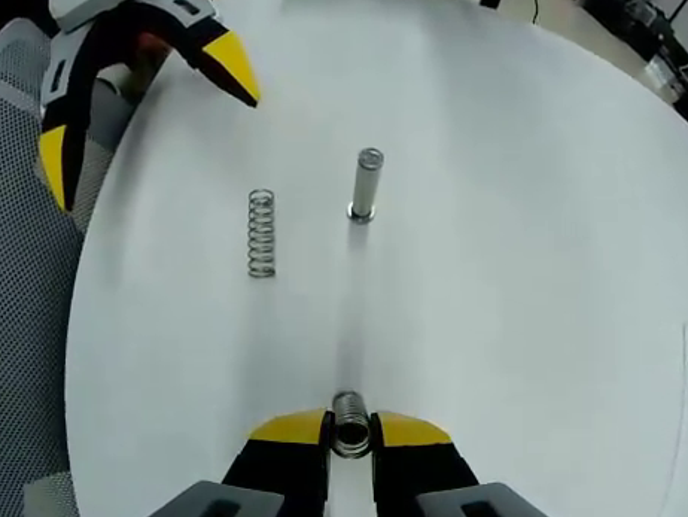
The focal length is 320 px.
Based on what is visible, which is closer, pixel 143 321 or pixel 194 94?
pixel 143 321

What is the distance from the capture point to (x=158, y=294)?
0.172 metres

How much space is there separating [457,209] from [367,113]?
0.099 meters

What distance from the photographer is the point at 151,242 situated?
7.20 inches

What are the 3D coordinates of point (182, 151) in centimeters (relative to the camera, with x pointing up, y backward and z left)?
(8.2, -20.7, 12.1)

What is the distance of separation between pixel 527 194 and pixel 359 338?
0.543ft

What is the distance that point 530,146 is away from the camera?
224 millimetres

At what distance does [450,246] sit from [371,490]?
155 mm

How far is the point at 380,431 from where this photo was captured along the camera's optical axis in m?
0.089

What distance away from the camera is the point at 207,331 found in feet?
0.548

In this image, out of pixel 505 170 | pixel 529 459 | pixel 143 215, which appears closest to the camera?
pixel 529 459

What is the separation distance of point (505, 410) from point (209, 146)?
0.882ft

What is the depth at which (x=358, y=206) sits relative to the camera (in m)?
0.179

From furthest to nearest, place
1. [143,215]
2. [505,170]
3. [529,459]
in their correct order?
1. [505,170]
2. [143,215]
3. [529,459]

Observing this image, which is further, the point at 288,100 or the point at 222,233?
the point at 288,100

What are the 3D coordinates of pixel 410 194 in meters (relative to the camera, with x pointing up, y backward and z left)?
(0.042, -0.200, -0.043)

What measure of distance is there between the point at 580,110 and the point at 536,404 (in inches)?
12.31

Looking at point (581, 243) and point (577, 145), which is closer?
point (581, 243)

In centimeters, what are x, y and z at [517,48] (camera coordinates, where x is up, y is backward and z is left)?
(26.2, -28.1, -21.1)

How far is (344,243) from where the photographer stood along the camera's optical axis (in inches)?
7.37

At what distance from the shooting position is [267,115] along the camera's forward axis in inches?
8.59

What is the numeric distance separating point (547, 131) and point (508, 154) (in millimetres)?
70

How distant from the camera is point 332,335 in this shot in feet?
0.557
